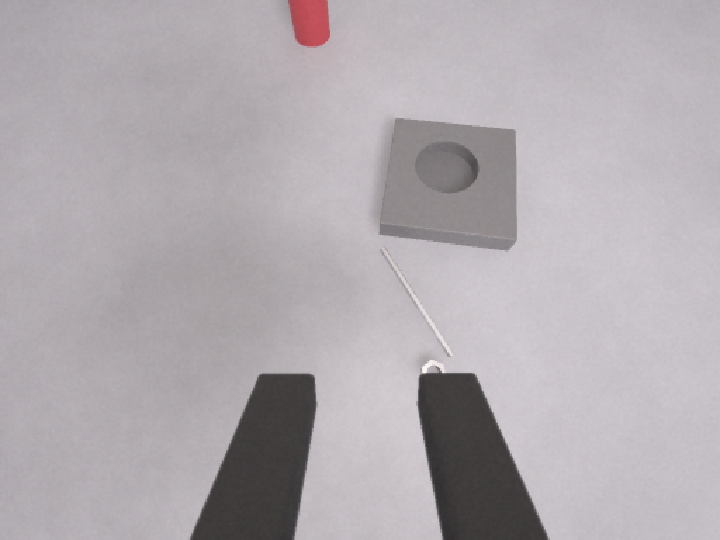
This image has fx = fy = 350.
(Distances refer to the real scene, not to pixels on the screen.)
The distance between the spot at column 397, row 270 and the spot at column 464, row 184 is 6.2 cm.
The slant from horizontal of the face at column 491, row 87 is 0°.
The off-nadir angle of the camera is 22°.
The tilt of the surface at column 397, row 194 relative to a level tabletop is 0°.
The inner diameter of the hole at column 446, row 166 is 3.3 cm.
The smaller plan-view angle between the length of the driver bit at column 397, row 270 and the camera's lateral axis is 61°.
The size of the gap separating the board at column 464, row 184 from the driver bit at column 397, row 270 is 0.8 cm.
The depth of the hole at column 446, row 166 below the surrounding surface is 0.8 cm.
